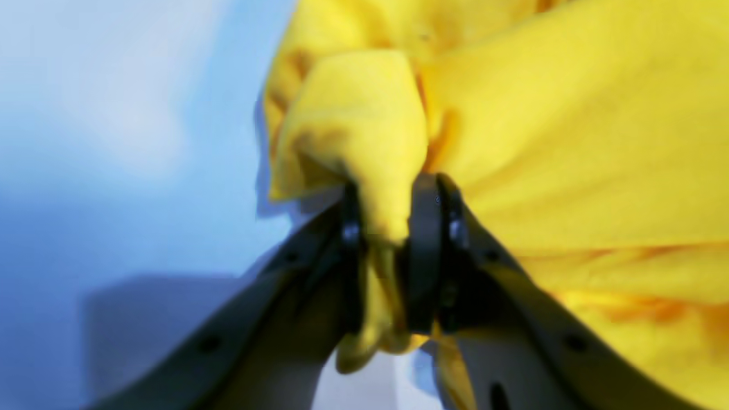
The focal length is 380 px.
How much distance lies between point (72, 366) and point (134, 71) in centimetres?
10.3

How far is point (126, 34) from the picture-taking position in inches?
5.25

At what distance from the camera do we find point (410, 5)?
12.8 cm

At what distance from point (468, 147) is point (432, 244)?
47 millimetres

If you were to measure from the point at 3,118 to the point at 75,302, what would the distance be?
0.209ft

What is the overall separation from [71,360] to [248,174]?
0.286 ft

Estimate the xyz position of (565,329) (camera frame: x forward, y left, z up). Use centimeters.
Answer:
(6.0, -3.4, -2.1)

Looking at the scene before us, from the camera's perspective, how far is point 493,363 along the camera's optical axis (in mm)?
75

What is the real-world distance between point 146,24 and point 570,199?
15.6cm

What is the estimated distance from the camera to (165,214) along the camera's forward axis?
13.5 centimetres

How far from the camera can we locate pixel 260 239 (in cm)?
13.7

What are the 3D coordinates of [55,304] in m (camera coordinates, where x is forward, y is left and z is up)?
(0.133, 0.104, -0.034)

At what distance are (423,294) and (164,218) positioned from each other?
0.309 ft

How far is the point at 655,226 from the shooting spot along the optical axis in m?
0.126

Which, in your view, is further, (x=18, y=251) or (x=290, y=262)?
(x=18, y=251)

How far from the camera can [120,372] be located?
0.135 metres

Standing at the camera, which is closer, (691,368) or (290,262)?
(290,262)

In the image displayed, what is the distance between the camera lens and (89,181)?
0.133 m

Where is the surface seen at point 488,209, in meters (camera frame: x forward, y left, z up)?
(0.126, -0.043, -0.002)

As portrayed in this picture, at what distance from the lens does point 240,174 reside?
137mm
